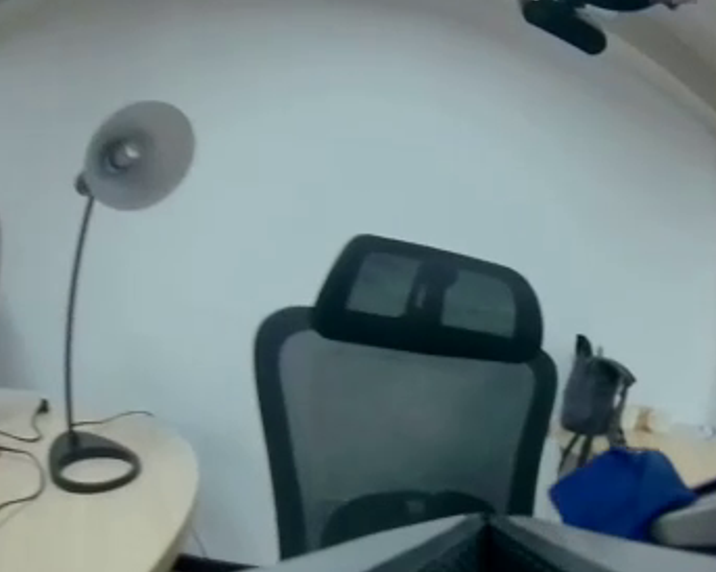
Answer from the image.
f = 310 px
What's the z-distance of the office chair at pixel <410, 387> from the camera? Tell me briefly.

The depth is 425 mm.

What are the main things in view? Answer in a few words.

Desk lamp, office chair, tables, cables, grey bag-like item, blue item, wall

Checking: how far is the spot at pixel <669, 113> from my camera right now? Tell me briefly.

1040 mm.

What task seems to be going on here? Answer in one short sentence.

No clear task can be seen, as the gripper isn't visibly holding or touching any object.

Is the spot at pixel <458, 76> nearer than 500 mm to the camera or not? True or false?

False

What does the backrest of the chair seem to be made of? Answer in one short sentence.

It seems to be made of mesh stretched over a dark plastic frame.

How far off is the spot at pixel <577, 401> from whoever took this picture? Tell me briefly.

Its depth is about 719 mm.

